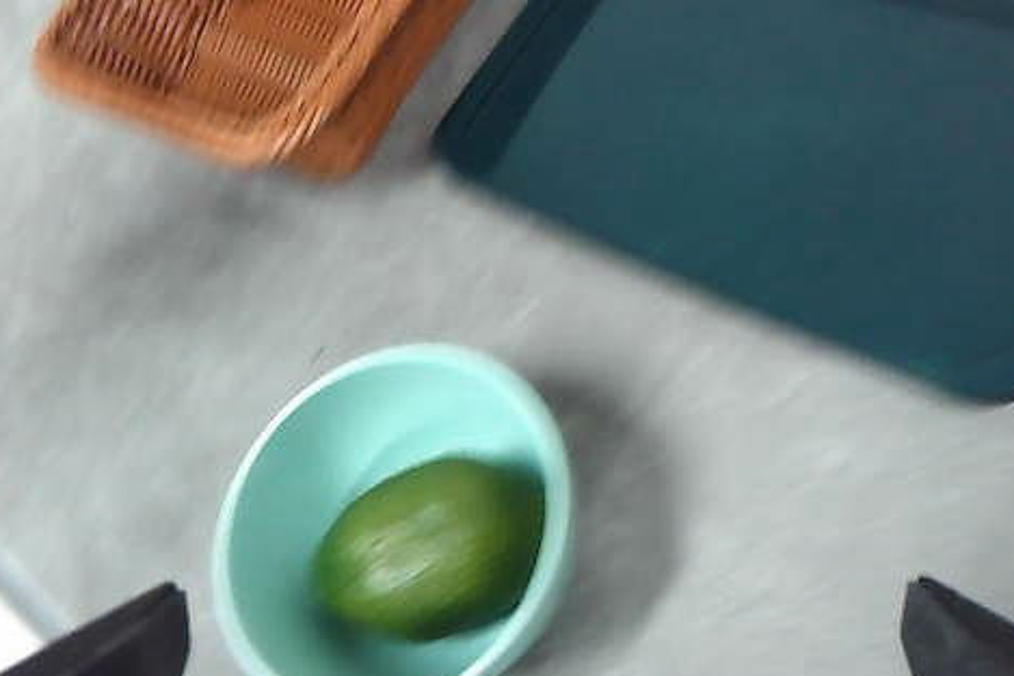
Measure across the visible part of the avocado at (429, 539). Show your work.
Physical size ≈ 5.7 cm
Endpoints: (407, 638), (447, 459)
Size in the image = √((447 - 407)² + (638 - 459)²) = 183 px
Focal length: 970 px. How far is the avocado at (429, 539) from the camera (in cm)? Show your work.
Distance from the camera = focal length × physical size / size in the image = 970 × 5.7 / 183 = 30.2 cm
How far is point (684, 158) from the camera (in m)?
0.39
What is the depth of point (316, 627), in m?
0.32
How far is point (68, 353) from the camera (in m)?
0.47
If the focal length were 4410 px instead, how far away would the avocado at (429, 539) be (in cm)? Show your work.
Distance from the camera = focal length × physical size / size in the image = 4410 × 5.7 / 183 = 137.4 cm
